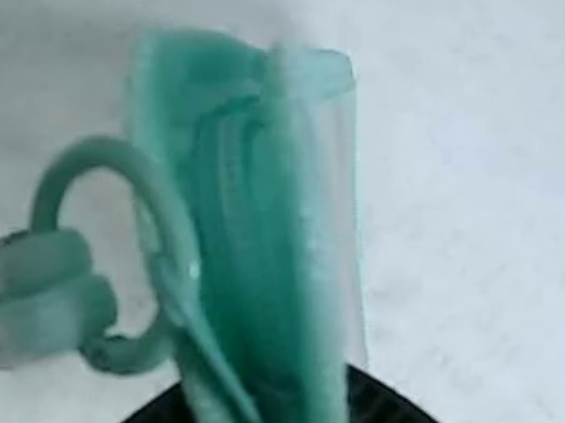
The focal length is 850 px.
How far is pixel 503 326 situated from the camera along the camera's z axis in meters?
0.360

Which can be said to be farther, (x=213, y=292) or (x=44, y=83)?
(x=44, y=83)

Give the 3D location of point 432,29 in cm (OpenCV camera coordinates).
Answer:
(6.7, -8.1, 38.5)

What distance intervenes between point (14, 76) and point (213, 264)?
201 millimetres

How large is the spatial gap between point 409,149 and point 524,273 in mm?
76

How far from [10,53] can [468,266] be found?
19.7 centimetres

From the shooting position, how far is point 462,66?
0.387 metres

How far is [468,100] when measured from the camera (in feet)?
1.258

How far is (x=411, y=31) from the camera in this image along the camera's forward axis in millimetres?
380

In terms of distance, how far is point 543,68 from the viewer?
0.407 metres

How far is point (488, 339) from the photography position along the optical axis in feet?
1.163

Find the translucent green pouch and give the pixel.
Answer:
(285, 194)

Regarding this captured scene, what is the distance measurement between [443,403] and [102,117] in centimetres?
17.2

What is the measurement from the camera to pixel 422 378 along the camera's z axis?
1.104ft

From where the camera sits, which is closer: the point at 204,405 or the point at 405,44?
the point at 204,405

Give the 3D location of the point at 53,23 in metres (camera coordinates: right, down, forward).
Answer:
(-0.080, -0.066, 0.314)

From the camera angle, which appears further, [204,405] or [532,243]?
[532,243]

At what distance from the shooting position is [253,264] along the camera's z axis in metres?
0.127
